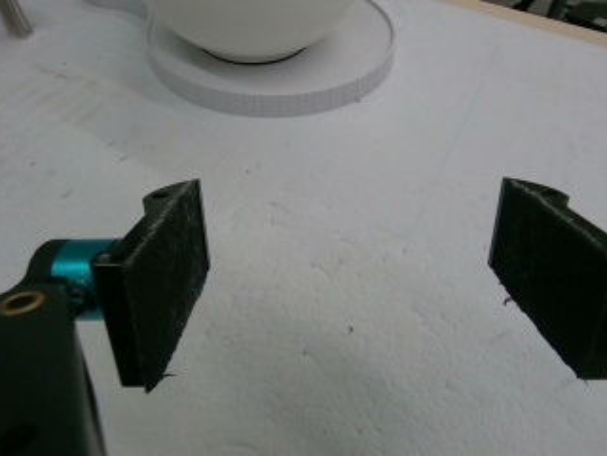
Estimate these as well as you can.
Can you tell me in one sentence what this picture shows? Two dark gripper fingers are held open over a rough white surface, with the lower part of a rounded white bowl on a round white base beyond them.
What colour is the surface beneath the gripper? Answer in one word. White
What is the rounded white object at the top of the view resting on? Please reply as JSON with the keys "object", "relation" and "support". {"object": "white bowl", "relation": "on", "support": "round white base"}
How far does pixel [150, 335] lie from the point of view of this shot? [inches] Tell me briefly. Around 3.2 inches.
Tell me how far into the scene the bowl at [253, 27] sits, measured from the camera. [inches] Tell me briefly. 8.3 inches or so.
